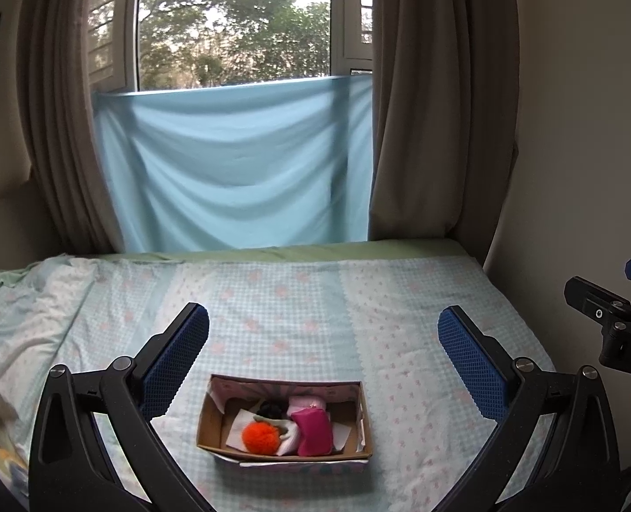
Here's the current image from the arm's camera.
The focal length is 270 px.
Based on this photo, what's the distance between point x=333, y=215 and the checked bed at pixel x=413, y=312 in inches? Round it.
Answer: Around 25 inches
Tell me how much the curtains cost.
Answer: Can't tell from the photo.
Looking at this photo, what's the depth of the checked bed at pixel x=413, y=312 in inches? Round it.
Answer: Around 30 inches
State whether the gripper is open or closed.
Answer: It is open.
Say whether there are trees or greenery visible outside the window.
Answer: Yes, there is greenery visible outside the window.
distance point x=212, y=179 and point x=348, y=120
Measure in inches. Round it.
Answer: Around 25 inches
